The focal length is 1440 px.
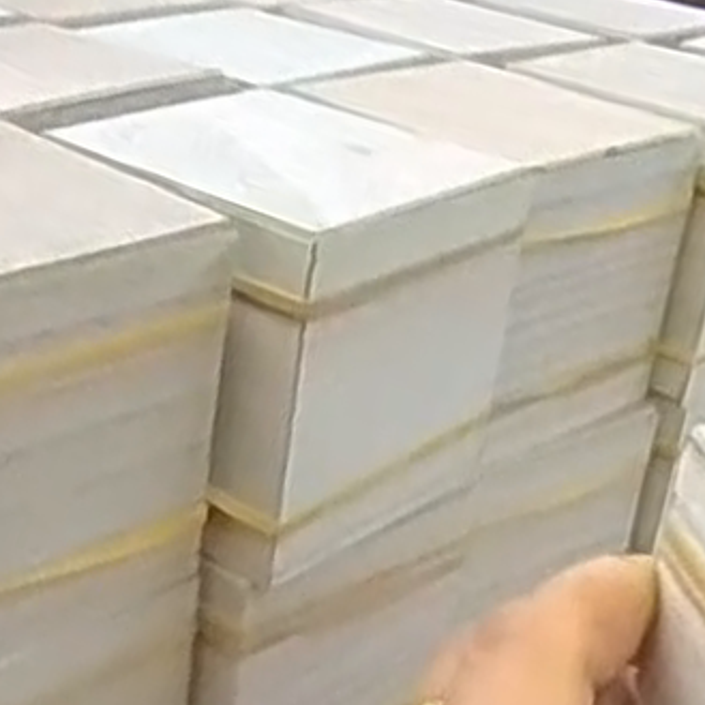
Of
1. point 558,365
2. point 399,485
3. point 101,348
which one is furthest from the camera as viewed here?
point 558,365

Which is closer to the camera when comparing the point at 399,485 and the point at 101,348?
the point at 101,348

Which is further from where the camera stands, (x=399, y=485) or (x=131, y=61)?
(x=131, y=61)

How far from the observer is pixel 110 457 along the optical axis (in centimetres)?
30.6

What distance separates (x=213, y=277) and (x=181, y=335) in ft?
0.047

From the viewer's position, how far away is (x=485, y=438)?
406 millimetres

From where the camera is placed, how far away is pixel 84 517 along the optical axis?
12.07 inches

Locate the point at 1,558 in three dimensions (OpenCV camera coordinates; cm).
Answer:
(-7.1, 4.2, 29.1)

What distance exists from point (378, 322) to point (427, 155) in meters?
0.053

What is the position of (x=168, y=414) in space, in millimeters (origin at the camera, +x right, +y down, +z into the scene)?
(-40, 14, 315)

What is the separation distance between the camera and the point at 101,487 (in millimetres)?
308

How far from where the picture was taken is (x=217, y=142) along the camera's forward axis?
35.9 centimetres

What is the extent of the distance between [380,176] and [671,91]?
16.5cm

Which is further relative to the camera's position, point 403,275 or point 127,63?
point 127,63

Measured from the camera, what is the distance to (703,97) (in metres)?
0.467

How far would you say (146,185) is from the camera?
31.8 centimetres

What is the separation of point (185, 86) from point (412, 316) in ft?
0.366

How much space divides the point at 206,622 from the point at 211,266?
0.095m

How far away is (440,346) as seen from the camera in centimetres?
36.5

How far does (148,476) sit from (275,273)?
0.173 ft

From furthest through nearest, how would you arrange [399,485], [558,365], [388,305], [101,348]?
[558,365]
[399,485]
[388,305]
[101,348]

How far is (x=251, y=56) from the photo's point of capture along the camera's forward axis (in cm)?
45.6

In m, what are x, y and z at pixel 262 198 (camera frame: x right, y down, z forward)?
(-0.020, -0.034, 0.321)
